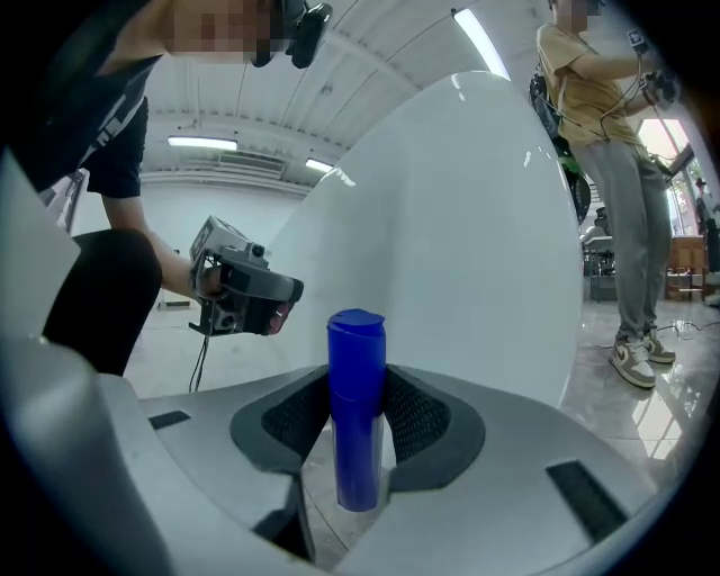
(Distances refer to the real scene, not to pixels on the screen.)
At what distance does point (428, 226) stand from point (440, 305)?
0.420 ft

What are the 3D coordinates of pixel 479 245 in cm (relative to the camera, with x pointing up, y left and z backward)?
(5.5, -16.3, -20.2)

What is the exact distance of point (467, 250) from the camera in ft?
0.702

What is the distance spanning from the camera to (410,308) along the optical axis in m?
0.276

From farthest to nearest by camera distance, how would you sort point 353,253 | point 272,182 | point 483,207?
1. point 272,182
2. point 353,253
3. point 483,207

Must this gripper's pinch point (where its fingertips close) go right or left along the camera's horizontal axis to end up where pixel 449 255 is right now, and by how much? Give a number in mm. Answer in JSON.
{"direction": "right", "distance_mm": 139}

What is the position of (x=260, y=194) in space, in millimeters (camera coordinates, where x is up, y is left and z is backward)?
(2018, 2204, -3148)

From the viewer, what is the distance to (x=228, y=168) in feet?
7.717

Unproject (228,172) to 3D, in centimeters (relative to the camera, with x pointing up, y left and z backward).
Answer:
(221.0, 257.2, -244.7)

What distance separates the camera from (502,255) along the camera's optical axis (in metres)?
0.181

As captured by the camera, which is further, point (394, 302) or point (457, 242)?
point (394, 302)

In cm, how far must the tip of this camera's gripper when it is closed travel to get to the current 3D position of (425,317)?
18.5

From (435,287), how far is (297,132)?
3.280 metres

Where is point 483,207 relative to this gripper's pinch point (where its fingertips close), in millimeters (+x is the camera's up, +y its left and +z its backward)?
(165, -182, -93)

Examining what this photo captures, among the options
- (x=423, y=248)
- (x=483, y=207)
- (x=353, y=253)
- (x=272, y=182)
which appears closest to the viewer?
(x=483, y=207)

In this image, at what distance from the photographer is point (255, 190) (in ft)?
10.124

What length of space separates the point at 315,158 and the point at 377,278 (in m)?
3.624

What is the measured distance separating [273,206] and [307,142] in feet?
5.429

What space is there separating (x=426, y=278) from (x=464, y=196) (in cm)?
14.2

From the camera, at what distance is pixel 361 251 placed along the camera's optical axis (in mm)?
363

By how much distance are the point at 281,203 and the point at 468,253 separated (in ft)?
13.700

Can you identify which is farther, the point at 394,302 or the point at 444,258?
the point at 394,302

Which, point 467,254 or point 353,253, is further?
point 353,253

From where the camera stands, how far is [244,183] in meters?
2.809

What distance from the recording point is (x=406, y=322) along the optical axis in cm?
27.9

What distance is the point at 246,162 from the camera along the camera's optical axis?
7.786ft
